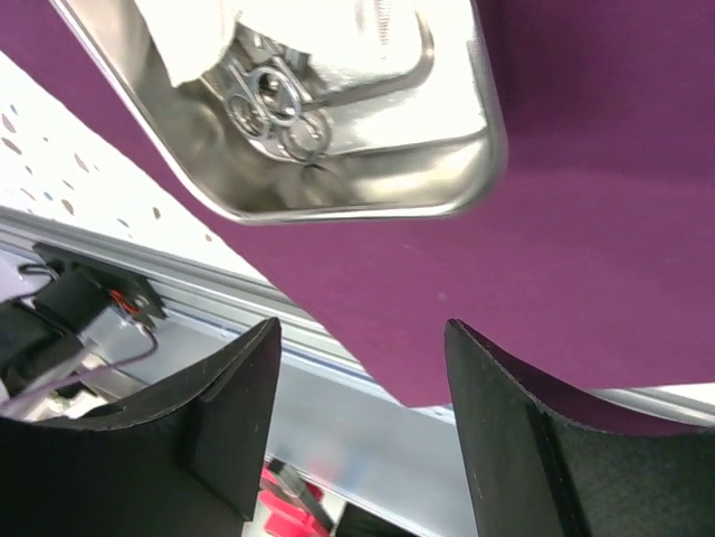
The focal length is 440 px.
From where the picture was taken, the cloth seen at x=581, y=247 is about 193mm away.
The distance between the lens and the tray seen at x=369, y=190 is 226mm.
Along the camera's viewing axis, the surface at x=541, y=304 is 230mm out.
The distance of the cloth seen at x=581, y=247 from the tray seen at x=369, y=190 is about 104mm.
